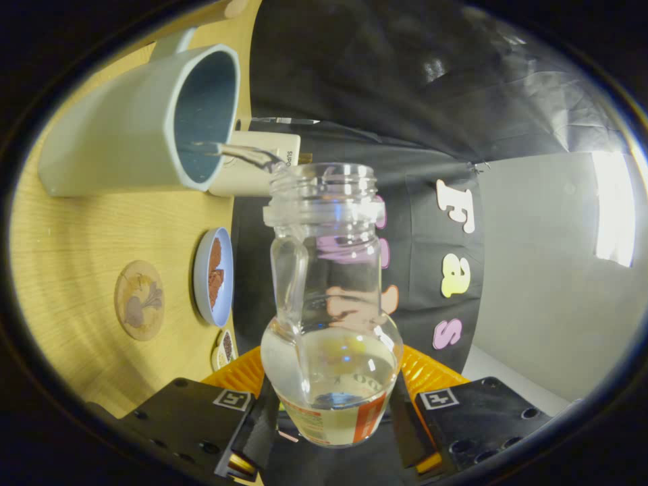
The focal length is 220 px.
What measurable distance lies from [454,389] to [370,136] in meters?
1.08

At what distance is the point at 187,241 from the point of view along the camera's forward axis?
0.888 feet

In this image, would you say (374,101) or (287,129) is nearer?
(374,101)

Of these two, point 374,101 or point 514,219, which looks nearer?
point 374,101

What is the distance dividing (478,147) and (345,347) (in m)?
1.37

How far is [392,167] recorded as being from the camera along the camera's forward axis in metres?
0.97

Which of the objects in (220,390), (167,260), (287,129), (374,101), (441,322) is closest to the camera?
(220,390)

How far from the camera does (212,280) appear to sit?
34.0 centimetres

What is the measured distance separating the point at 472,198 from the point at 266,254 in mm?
1309

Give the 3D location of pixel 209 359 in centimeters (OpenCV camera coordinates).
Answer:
(-20.3, 22.5, 29.3)

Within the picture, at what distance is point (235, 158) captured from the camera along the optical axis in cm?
30.8

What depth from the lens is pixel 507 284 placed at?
1.14m

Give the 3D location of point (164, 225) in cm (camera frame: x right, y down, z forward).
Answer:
(-18.0, -2.5, 20.1)

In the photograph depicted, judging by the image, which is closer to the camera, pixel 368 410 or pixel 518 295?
pixel 368 410

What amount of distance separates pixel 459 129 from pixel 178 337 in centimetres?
124.9

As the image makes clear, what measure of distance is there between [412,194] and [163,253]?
1.04m

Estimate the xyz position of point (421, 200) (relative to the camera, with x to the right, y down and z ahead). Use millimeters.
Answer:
(482, -251, 1013)

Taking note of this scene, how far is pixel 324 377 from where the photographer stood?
0.239 feet

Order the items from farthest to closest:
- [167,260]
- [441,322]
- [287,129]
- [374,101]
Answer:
[441,322]
[287,129]
[374,101]
[167,260]

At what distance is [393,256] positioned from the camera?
2.972ft

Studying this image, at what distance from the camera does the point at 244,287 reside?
71.7 centimetres

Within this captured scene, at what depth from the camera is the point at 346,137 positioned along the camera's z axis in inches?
35.55

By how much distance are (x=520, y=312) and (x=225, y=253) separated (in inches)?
69.77
